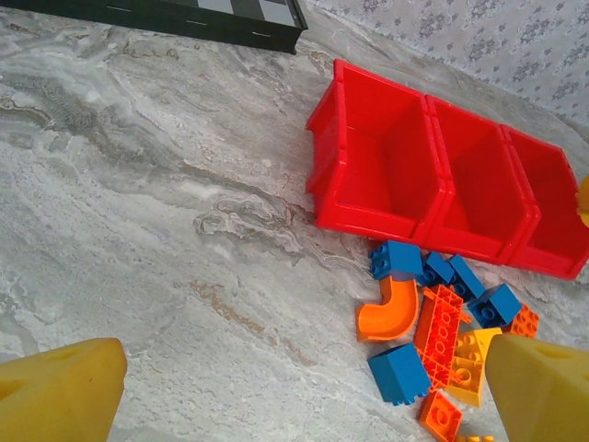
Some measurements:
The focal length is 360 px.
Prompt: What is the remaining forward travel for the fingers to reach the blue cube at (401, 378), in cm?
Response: About 14.5 cm.

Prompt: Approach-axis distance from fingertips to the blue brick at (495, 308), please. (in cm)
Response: Roughly 23.6 cm.

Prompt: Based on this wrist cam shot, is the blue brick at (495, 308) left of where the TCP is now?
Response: no

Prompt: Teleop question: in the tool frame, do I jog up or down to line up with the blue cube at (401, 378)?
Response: For pointing at the blue cube at (401, 378), the required vertical shift in the gripper frame is down.

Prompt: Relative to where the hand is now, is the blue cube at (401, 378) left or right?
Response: The answer is right.

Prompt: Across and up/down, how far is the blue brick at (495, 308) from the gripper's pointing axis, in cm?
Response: It's 20.4 cm to the right and 17.5 cm down.

